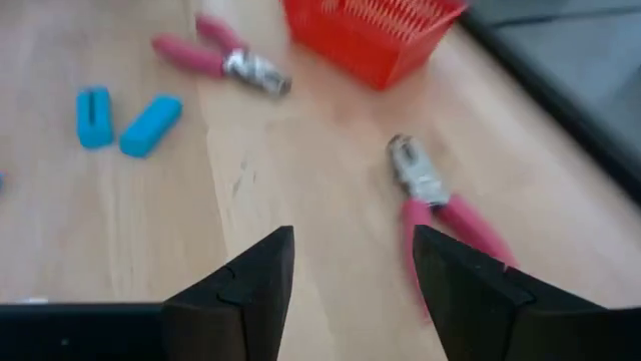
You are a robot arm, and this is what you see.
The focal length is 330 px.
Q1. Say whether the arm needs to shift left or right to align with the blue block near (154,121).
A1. Going by the photo, left.

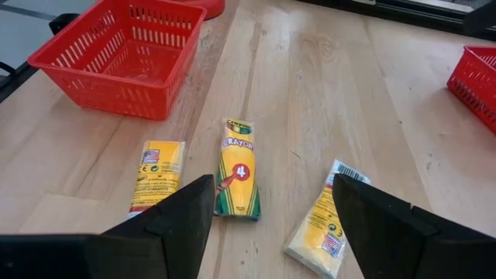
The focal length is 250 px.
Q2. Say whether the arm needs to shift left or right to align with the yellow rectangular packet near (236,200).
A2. Going by the photo, left.

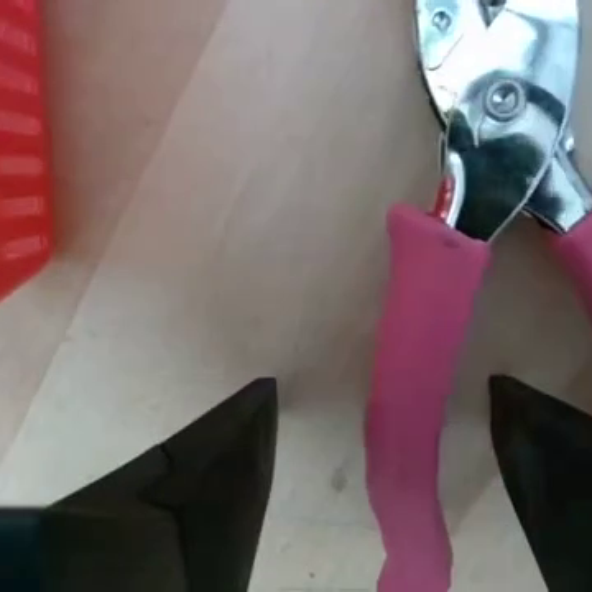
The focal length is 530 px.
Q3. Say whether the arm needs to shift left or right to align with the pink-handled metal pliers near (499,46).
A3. Going by the photo, right.

